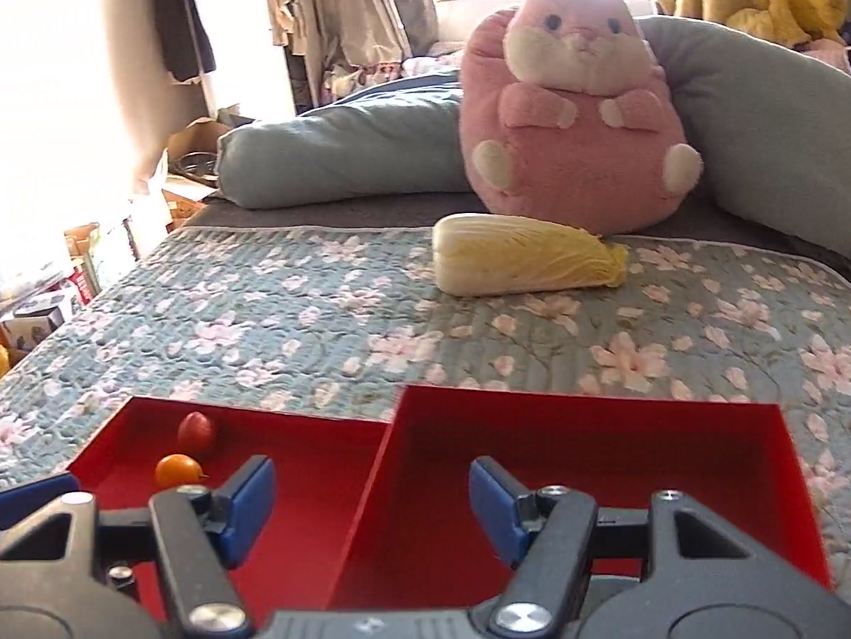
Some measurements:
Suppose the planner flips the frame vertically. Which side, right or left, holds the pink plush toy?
right

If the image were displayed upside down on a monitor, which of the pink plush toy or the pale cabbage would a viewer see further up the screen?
the pale cabbage

